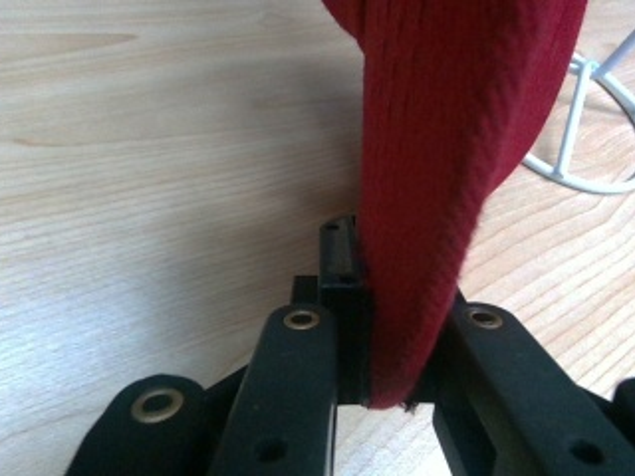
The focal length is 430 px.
- farther object (the point at 151,129 | the point at 96,217): point at 151,129
- the point at 151,328 vs the point at 360,310 nearer: point at 360,310
- the point at 62,356 depth value (cm): 12
- estimated depth of the point at 580,332 (cm): 17
- the point at 620,320 depth estimate (cm): 18
- 3D distance between the point at 620,320 and the point at 96,217 (cm): 21
